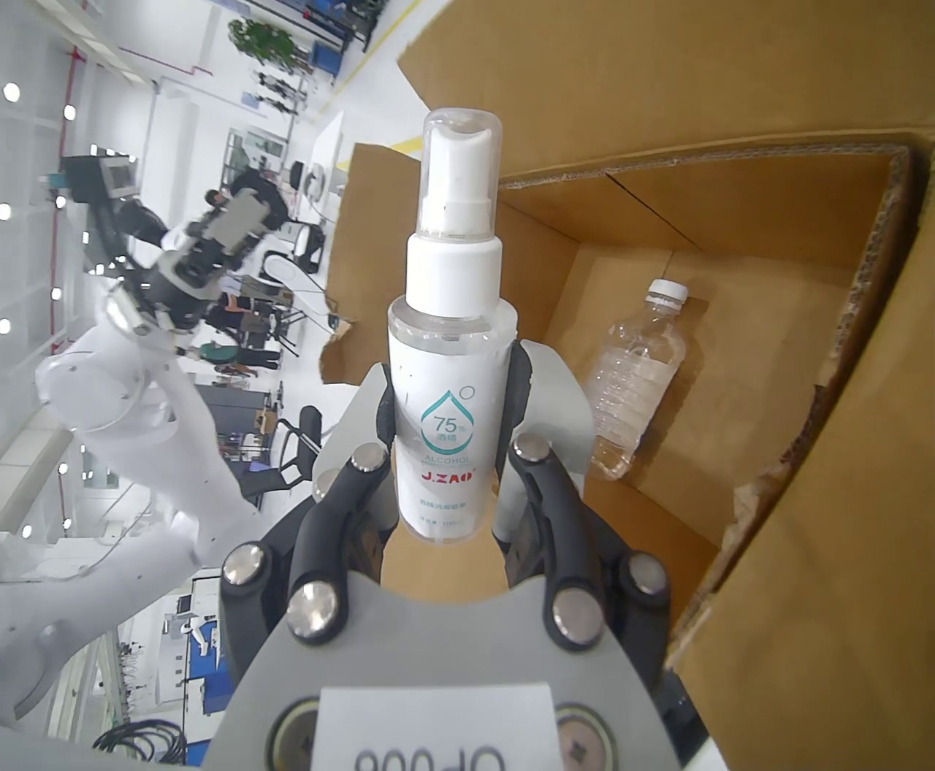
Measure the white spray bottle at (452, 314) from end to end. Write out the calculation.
Physical size: about 13.5 cm
Endpoints: (444, 109), (461, 538)
Size in the image = sqrt((461 - 444)^2 + (538 - 109)^2) = 429 px
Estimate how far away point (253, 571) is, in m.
0.066
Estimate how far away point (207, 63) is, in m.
5.092
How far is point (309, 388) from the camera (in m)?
3.904
